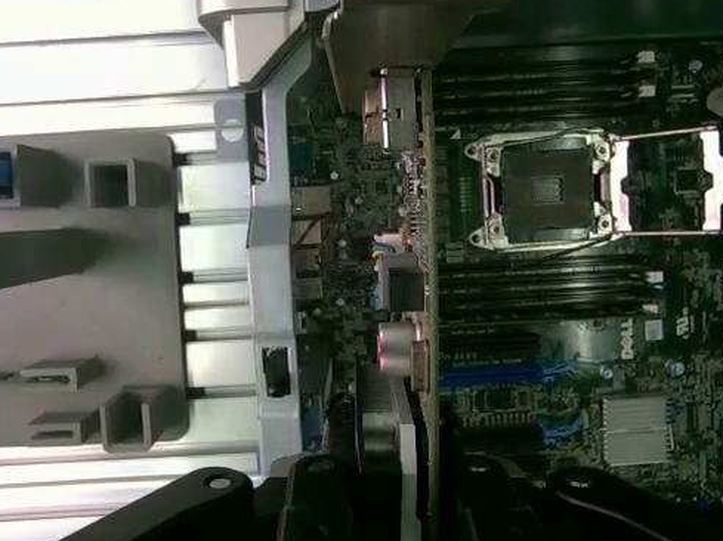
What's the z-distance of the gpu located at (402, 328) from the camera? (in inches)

The depth is 5.4 in.

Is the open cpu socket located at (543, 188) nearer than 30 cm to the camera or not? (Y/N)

N.

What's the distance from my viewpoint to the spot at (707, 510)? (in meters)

Close to 0.388 m.

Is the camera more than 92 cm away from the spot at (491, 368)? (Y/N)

N.

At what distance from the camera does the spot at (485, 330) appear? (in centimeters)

37.6 cm from the camera.

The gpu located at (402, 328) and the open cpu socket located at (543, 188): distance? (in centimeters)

My estimate is 26.1 cm.

